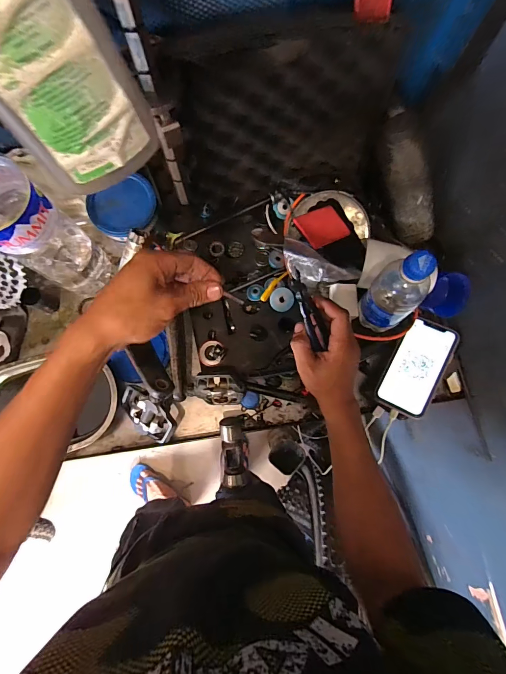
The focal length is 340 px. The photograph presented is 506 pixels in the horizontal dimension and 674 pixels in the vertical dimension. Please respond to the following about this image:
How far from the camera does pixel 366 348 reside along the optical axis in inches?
22.10

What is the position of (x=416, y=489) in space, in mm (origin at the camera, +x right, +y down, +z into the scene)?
(365, 341, 765)

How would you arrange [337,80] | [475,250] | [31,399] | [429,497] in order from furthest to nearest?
[429,497], [475,250], [337,80], [31,399]

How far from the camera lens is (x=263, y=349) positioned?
0.523 metres

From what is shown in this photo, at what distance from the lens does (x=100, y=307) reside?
0.297 m

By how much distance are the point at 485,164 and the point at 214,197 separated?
376mm

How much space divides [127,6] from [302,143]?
276 millimetres

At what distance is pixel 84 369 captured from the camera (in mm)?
298

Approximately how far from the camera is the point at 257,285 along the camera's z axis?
539 millimetres

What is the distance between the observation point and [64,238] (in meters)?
0.549

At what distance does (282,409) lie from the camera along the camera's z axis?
54.5 cm

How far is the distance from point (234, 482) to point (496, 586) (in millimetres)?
467

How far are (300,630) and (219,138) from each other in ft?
1.742

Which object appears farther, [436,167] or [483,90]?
[436,167]

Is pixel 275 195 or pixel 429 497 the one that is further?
pixel 429 497

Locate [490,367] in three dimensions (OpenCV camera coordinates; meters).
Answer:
(0.342, 0.044, 0.494)

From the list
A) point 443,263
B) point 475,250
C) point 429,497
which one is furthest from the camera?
point 429,497

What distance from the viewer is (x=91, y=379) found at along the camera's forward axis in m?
0.309

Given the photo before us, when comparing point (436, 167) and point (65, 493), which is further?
point (65, 493)

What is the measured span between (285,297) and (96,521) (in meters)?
1.145

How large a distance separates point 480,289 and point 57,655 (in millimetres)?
600

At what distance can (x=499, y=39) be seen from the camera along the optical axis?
1.283ft

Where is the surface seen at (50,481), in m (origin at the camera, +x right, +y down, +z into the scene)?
(-0.185, 0.132, 0.314)
